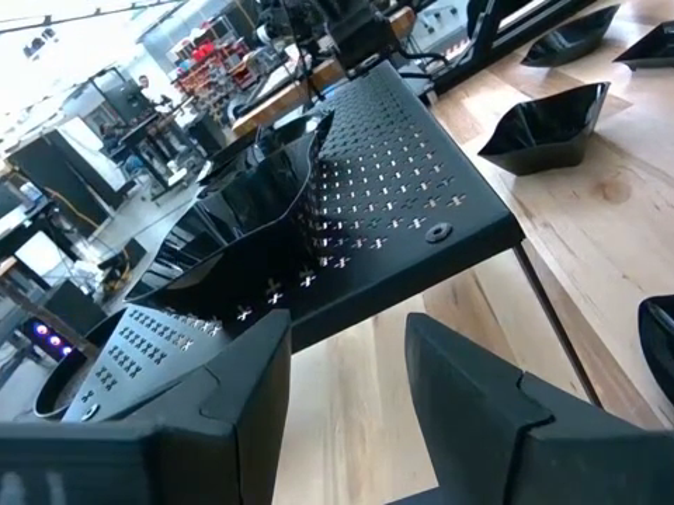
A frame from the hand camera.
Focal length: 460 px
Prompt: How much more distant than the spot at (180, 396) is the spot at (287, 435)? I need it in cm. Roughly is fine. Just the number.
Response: 27

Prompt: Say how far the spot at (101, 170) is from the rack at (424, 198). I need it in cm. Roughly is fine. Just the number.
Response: 541

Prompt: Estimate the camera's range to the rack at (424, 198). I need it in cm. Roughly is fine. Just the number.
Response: 19

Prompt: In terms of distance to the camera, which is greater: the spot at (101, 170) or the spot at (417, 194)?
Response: spot at (101, 170)

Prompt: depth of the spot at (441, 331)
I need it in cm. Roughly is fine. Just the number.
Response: 9

